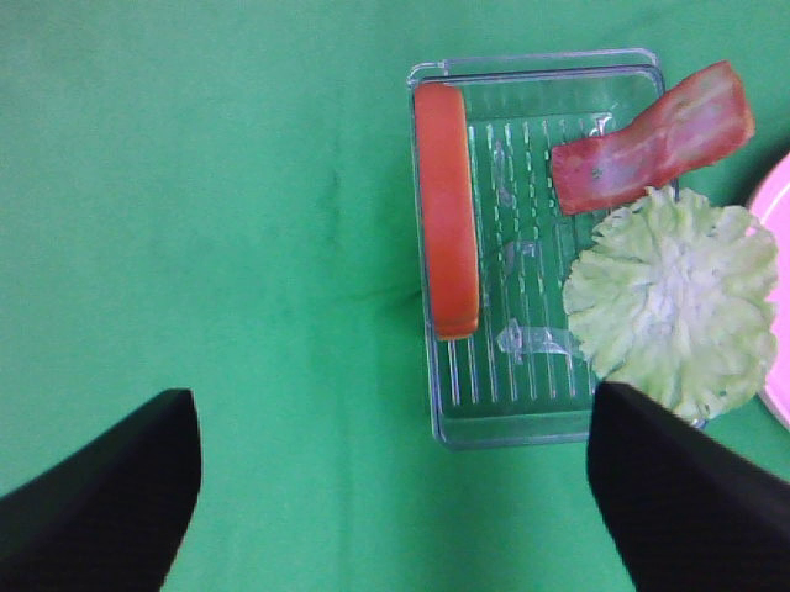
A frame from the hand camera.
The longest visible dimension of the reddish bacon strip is 4.2 inches.
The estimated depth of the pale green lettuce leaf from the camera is 12.3 inches.
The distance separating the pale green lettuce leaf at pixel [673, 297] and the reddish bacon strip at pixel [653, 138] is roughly 3.3 inches.
